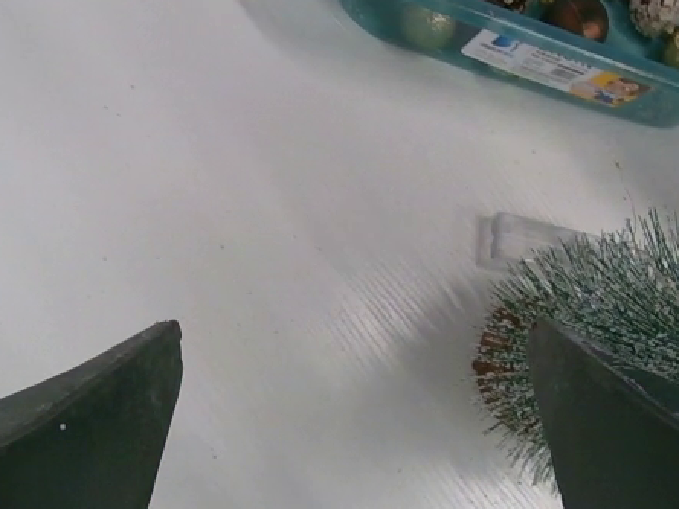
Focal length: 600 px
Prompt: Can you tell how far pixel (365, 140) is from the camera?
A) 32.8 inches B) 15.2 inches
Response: B

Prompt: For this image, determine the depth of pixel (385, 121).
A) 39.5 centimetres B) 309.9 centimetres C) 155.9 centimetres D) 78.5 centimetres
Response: A

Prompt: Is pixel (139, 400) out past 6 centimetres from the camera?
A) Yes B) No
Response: A

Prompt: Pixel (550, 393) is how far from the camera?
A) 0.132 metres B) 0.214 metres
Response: A

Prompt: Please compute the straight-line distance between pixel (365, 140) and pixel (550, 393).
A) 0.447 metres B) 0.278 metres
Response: B

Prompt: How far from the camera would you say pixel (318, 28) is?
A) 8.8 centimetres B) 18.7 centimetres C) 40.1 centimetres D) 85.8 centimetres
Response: C

